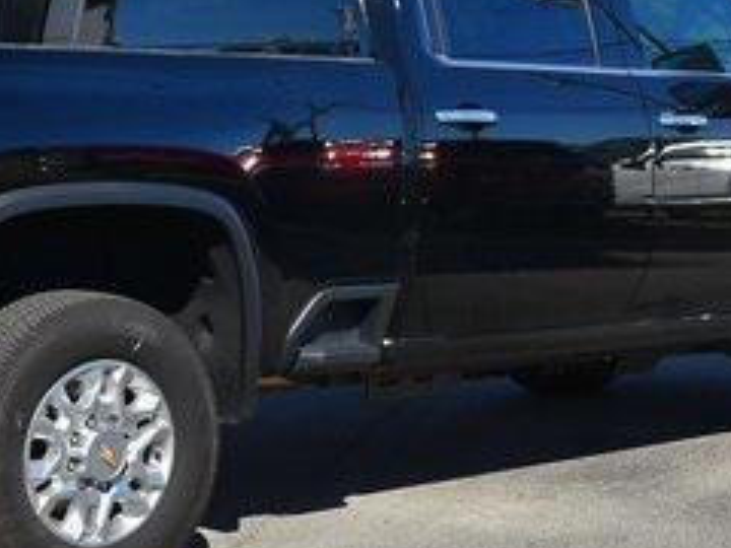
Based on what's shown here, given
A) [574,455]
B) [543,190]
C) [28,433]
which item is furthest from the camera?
[574,455]

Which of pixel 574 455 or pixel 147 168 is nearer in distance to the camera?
pixel 147 168

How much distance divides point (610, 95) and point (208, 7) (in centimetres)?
139

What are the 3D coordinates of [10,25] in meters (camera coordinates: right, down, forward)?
(-3.36, -2.35, 17.11)

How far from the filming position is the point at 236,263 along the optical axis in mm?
5298

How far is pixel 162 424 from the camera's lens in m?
5.15

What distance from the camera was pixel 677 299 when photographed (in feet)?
21.4

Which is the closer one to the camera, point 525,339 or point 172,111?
point 172,111

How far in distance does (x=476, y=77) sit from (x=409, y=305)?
2.51 ft

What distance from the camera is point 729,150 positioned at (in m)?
6.64

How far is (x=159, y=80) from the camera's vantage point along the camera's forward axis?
5.11 meters

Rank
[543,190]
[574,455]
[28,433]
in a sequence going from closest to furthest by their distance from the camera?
[28,433]
[543,190]
[574,455]

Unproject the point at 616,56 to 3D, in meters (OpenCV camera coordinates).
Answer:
(0.87, -0.75, 6.37)

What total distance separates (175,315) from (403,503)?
51.8 inches

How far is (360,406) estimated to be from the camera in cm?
830

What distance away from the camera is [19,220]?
495 cm

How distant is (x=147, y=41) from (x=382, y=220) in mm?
1265

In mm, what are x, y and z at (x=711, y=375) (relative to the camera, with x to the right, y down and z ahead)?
(1708, 501, 9231)

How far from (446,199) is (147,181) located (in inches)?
42.6

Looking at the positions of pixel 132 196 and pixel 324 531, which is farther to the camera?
pixel 324 531

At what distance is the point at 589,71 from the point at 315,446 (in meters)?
2.07

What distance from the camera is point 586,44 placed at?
6.29m

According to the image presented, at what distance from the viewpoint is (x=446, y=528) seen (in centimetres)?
606
